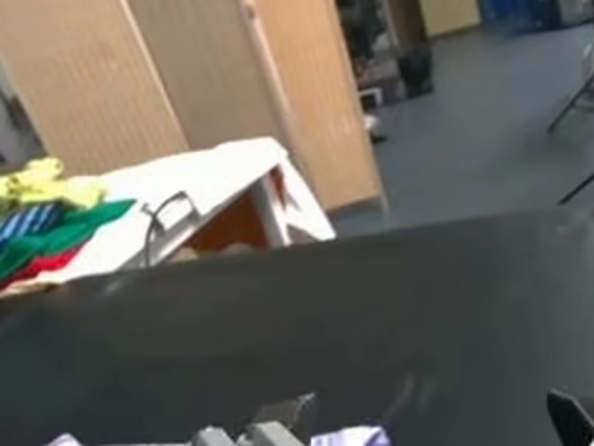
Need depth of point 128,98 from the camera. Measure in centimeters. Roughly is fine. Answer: Approx. 256cm.
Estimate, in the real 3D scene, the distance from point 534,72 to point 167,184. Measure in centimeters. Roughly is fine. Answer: Approx. 393cm.
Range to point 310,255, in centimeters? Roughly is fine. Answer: Approx. 66cm.
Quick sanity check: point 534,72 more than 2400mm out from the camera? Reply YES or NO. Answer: YES.
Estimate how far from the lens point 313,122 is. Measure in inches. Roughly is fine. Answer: Approx. 109in.
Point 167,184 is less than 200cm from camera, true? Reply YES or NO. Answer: YES.
